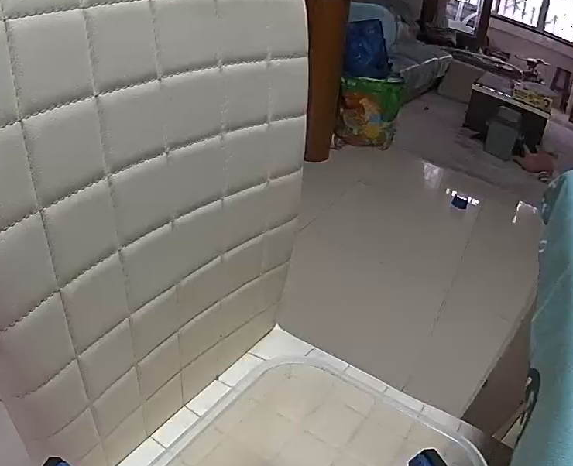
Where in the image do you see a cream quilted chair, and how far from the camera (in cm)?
[103,130], 31.1 cm

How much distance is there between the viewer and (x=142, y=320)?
1.332 ft

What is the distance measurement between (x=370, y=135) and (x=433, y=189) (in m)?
0.497

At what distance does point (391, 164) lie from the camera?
8.107 feet

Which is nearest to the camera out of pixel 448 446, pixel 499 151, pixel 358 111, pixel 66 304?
pixel 66 304

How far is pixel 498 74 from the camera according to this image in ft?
13.660

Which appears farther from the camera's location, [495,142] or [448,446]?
[495,142]

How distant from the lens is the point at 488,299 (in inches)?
62.19

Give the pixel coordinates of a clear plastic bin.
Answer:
(459, 451)

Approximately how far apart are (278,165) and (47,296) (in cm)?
27.5

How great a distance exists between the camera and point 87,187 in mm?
310

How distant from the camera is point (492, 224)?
6.817 ft

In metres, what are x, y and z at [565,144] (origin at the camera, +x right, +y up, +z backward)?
(2.553, 0.932, -3.807)

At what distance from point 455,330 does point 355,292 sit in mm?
345

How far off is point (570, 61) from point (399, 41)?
2.342 m

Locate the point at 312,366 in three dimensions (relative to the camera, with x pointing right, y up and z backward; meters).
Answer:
(0.023, -0.113, -0.395)

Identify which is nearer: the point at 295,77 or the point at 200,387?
the point at 295,77

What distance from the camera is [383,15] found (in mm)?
2581

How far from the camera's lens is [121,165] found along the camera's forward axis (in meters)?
0.335
